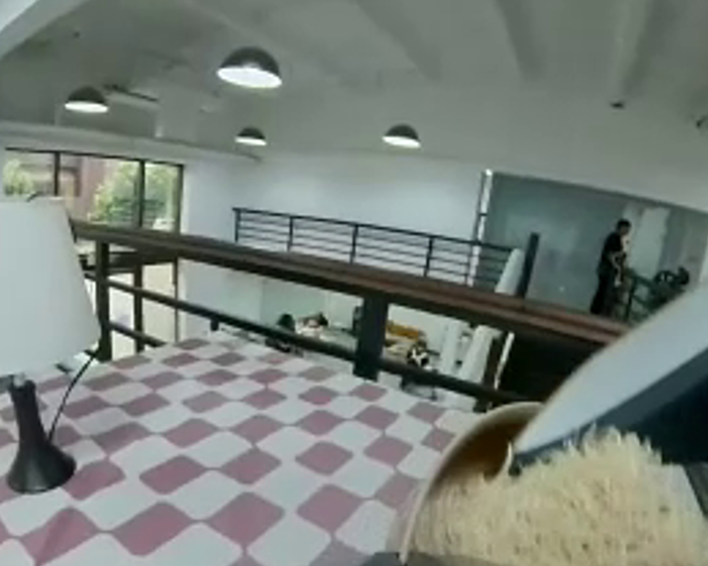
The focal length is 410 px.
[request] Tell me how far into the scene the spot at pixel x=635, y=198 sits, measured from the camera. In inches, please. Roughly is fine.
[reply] 200 in.
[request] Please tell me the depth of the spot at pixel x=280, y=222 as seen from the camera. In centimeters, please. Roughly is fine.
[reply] 747 cm.
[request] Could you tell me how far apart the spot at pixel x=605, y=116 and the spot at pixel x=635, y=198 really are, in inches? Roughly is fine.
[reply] 48 in.
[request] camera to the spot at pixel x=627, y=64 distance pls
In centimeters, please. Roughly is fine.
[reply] 405 cm.
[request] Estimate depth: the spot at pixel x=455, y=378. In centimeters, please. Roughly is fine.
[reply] 94 cm.
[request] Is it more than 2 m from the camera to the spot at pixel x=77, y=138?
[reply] Yep.
